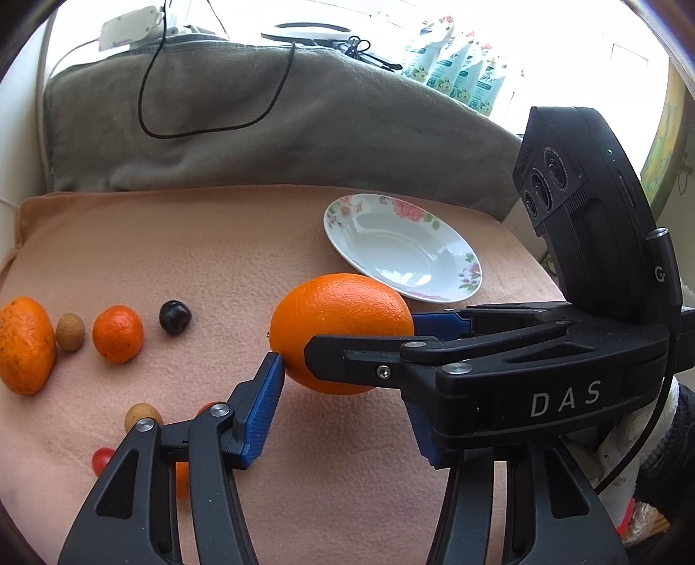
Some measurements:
Query: Given the point at (279, 453) and the point at (471, 210), return the one farther from the camera. Reply in plain English.
Result: The point at (471, 210) sits farther back.
Query: Which object has the greater depth, the point at (484, 412) or the point at (377, 423)? Reply in plain English.
Result: The point at (377, 423) is further.
Query: Of the point at (415, 142) and the point at (261, 109), which one is farther from the camera? Reply in plain English.
Result: The point at (415, 142) is more distant.
